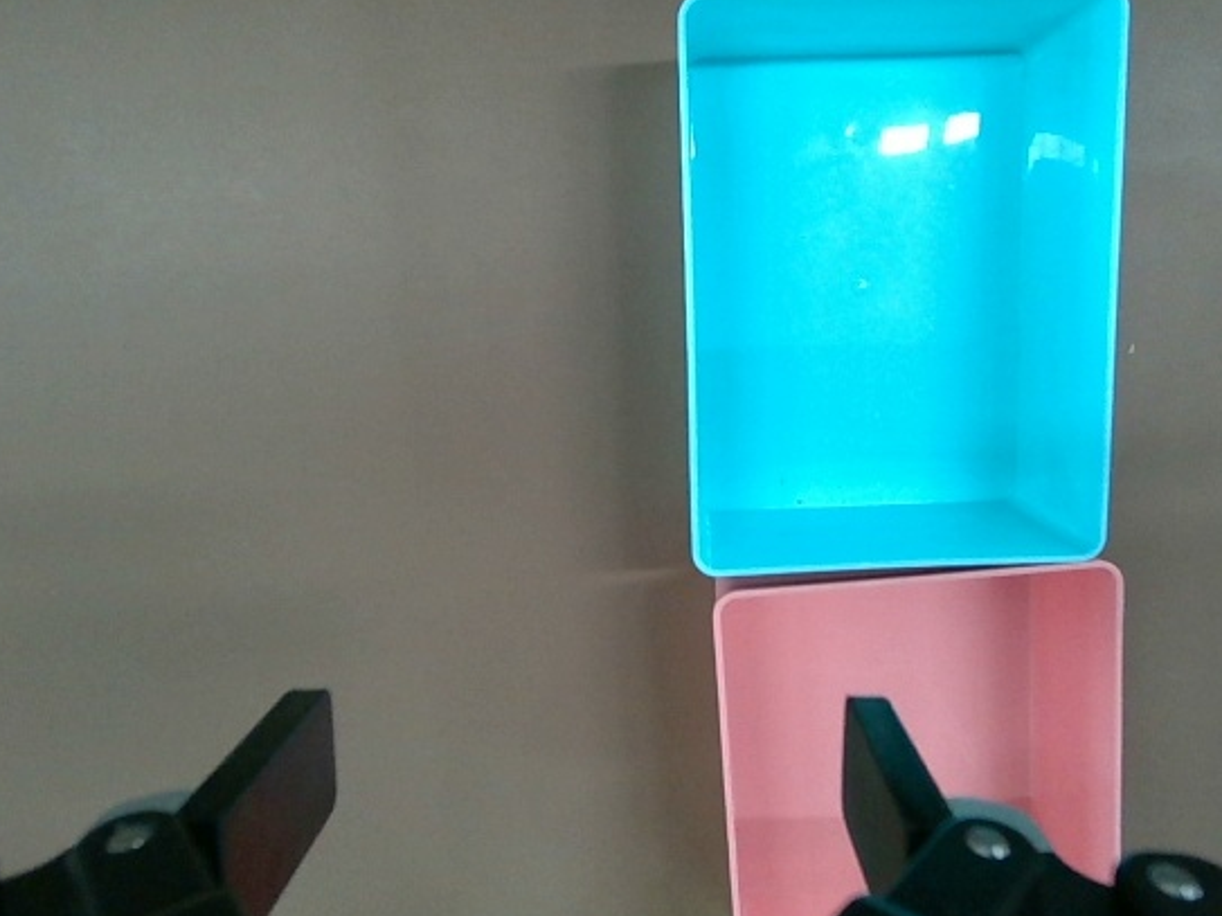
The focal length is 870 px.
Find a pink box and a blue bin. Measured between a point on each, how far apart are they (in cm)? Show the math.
Pink box: at (995, 665), depth ≈ 61.3 cm
Blue bin: at (905, 149), depth ≈ 56.9 cm
Offset in the image plane ≈ 36.0 cm
Depth offset = 61.3 − 56.9 = 4.4 cm
Straight-line distance = √(offset in the image plane² + depth offset²) = √(36.0² + 4.4²) = 36.3 cm
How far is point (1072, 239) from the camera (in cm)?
51.7
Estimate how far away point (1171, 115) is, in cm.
56.7
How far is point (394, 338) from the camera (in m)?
0.58
